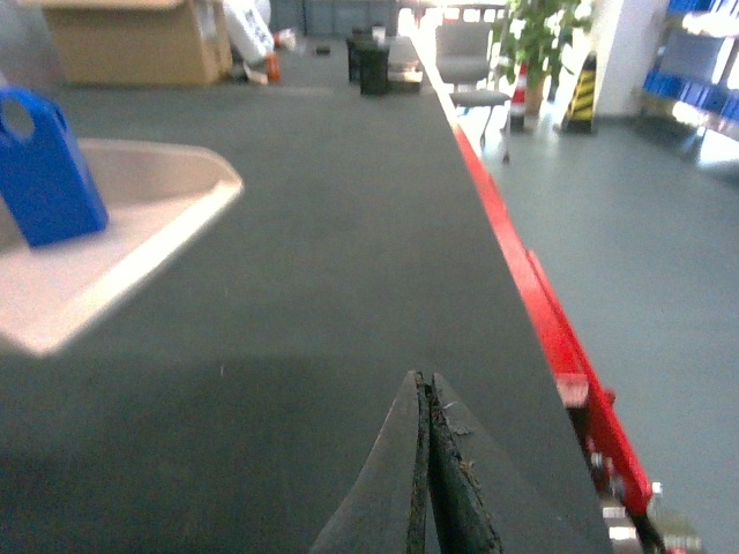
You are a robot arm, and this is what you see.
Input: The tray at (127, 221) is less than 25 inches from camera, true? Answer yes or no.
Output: Yes
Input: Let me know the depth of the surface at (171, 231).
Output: 11.2 inches
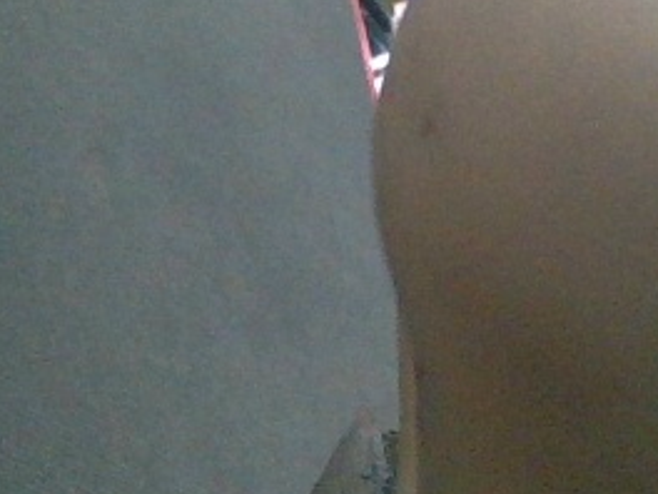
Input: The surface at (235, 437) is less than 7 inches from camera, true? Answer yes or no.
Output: No
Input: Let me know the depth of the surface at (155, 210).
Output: 17.3 inches
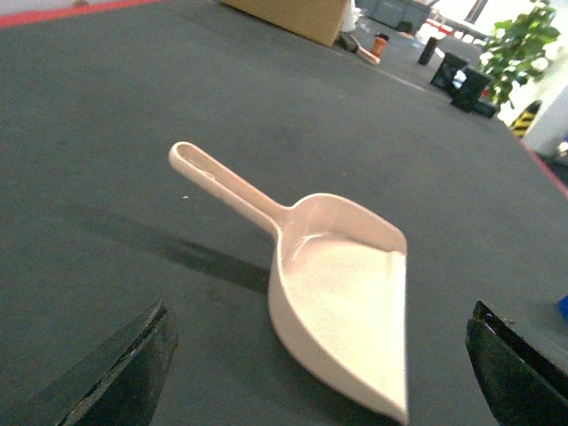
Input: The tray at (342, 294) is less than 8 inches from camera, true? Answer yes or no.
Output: No
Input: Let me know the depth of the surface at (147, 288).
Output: 12.6 inches
